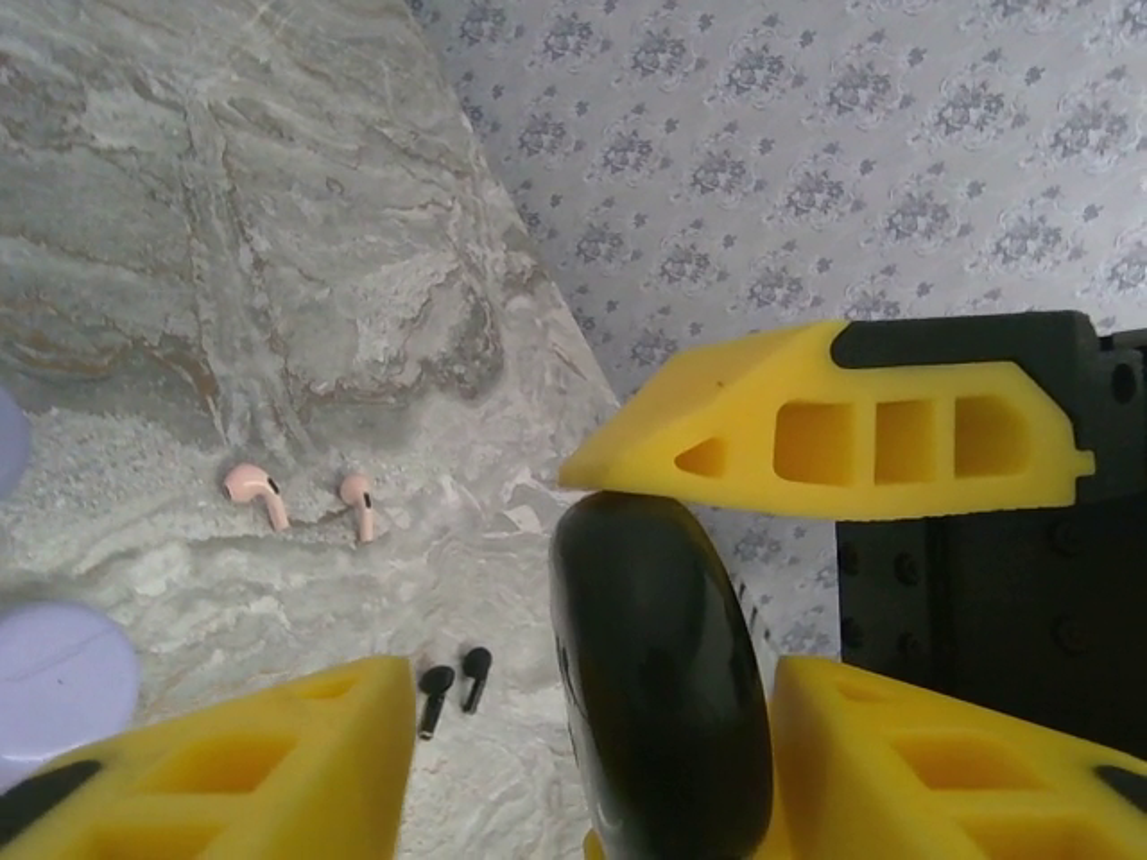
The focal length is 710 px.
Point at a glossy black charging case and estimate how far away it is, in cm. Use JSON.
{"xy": [660, 681], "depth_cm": 7.1}
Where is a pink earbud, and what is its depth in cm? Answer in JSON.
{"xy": [257, 491], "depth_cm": 28.5}
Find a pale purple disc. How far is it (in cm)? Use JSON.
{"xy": [54, 681], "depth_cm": 19.5}
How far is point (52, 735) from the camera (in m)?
0.190
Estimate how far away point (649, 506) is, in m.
0.085
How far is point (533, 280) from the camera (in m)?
0.602
